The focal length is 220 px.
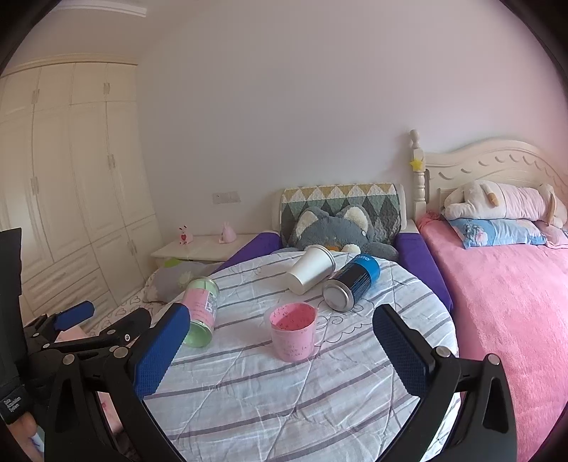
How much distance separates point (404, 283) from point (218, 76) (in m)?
1.73

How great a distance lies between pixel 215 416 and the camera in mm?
193

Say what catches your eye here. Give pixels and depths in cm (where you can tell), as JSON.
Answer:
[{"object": "grey plush cat", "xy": [337, 229], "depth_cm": 101.8}, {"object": "pink blanket", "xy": [515, 302]}, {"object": "white paper cup", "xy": [310, 271], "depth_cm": 42.1}, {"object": "pink cup", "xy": [294, 332], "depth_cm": 24.5}]

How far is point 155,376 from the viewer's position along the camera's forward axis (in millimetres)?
65

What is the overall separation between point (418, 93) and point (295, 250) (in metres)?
1.18

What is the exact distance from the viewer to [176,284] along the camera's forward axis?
121.5cm

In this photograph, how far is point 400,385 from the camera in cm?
19.1

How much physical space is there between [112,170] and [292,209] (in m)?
1.69

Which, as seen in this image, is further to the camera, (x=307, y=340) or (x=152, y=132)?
(x=152, y=132)

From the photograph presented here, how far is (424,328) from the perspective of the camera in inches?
10.39

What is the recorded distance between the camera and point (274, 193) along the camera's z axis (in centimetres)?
145.7

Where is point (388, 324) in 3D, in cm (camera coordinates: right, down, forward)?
(5.0, 3.7, 8.8)

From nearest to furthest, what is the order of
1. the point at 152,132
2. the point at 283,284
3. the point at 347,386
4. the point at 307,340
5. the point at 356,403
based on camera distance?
the point at 356,403, the point at 347,386, the point at 307,340, the point at 283,284, the point at 152,132

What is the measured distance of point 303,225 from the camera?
1.13m

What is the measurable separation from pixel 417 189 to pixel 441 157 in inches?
10.04

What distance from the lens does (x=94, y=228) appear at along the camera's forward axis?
1.37 meters

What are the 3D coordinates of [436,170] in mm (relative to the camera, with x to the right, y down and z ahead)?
(897, -419, 964)

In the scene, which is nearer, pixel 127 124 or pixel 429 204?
pixel 429 204
